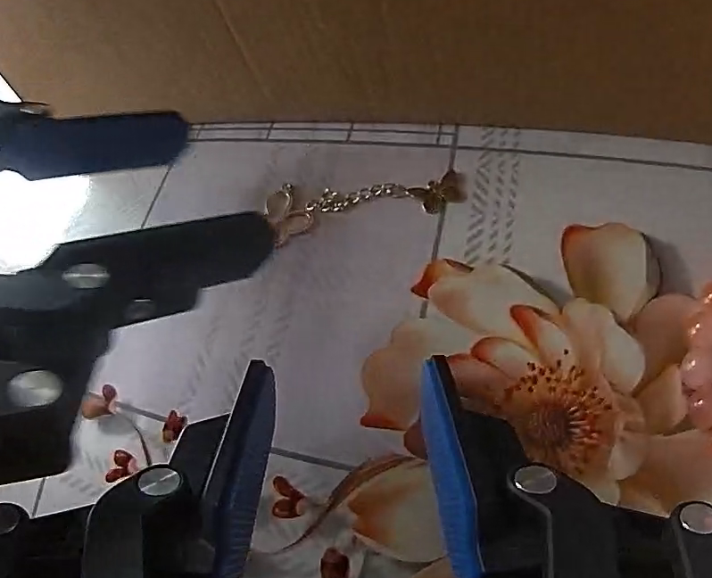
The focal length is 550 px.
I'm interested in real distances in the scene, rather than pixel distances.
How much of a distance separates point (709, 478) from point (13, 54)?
0.864 feet

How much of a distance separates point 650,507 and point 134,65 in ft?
0.659

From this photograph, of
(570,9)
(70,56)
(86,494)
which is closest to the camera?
(570,9)

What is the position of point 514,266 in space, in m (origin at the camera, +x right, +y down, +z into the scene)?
(0.042, -0.006, 0.141)

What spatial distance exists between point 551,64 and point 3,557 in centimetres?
15.9

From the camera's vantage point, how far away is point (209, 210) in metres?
0.174

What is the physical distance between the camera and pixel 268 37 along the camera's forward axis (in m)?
0.144

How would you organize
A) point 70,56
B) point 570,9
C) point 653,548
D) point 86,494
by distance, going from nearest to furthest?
point 653,548
point 570,9
point 86,494
point 70,56

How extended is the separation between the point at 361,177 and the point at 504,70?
0.054m

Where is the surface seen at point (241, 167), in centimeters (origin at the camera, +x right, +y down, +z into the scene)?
(-3.9, -4.1, 17.9)

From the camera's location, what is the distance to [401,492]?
12.2cm

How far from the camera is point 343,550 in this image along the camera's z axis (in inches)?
4.65

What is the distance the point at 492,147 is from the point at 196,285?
3.86 inches

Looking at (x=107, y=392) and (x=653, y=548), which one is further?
(x=107, y=392)

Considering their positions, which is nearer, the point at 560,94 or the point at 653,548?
the point at 653,548

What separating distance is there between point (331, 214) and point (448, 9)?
0.069 meters

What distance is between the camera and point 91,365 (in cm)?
9.1

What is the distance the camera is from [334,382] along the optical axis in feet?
0.453

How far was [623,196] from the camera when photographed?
142mm

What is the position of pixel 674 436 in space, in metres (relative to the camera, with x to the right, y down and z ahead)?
(0.075, 0.036, 0.110)

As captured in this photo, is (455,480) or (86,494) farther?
(86,494)

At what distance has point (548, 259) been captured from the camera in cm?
13.9

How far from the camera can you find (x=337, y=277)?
0.498 ft
